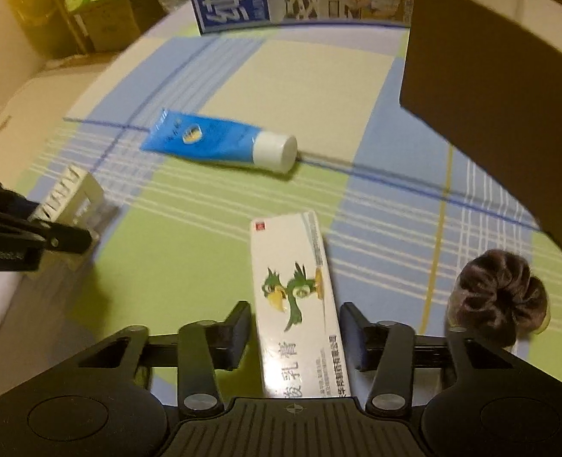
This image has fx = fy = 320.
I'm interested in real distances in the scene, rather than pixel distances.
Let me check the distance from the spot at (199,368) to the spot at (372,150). 20.6 centimeters
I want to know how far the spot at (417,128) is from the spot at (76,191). 26.4 centimeters
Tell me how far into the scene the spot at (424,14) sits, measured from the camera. 16.8 centimeters
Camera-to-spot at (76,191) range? 18.8 centimeters
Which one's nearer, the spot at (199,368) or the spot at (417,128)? the spot at (199,368)
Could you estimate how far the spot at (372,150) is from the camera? 23.2 centimeters
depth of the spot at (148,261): 20.6 centimeters
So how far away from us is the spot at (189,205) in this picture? 22.5 centimeters
